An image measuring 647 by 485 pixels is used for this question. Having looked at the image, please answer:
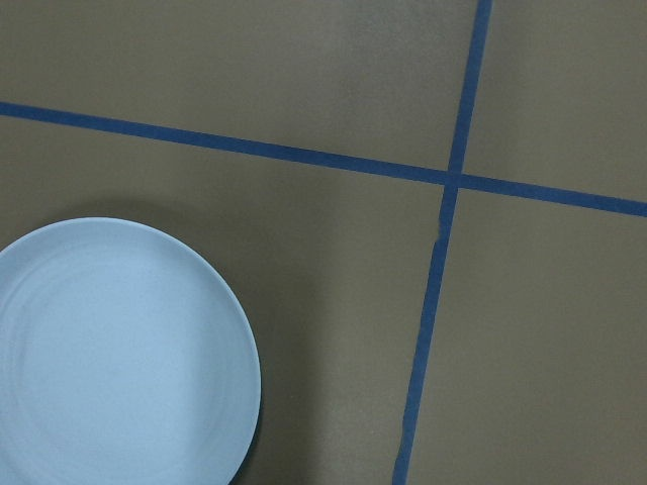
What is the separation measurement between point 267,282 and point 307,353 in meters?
0.060

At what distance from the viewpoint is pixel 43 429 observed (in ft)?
1.146

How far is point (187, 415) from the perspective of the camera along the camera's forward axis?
0.345 meters

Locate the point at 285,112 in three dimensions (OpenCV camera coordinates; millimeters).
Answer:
(-28, -93, 339)

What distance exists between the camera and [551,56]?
32.8 cm

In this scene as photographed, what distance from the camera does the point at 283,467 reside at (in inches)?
13.67

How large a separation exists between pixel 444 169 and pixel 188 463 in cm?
28.4

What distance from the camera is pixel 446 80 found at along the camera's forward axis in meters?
0.332

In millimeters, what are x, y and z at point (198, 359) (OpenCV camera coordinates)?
(-92, 87, 343)

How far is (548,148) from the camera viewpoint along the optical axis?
1.079 ft

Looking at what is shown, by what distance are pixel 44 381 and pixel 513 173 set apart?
1.236 ft

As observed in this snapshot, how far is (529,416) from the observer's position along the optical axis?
0.333m

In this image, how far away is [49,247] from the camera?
0.333 metres

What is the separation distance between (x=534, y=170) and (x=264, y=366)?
24.1 cm

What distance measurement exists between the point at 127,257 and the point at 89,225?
34 millimetres

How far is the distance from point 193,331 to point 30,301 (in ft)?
0.405

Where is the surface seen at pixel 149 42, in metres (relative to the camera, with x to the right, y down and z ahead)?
(-0.129, -0.146, 0.344)

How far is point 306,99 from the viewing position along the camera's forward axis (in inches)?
13.31
